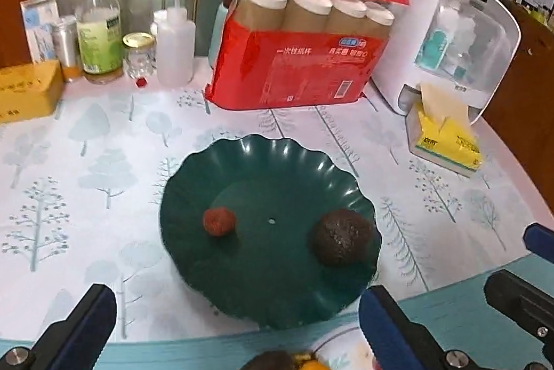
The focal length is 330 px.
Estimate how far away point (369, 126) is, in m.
0.519
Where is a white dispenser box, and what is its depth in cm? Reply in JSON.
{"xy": [456, 39], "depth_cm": 48.2}
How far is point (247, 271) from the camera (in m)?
0.321
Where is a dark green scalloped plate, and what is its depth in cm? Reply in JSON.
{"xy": [261, 273], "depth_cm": 32.1}
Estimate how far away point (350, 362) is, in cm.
27.5
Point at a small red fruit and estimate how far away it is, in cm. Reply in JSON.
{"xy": [219, 220], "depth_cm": 32.4}
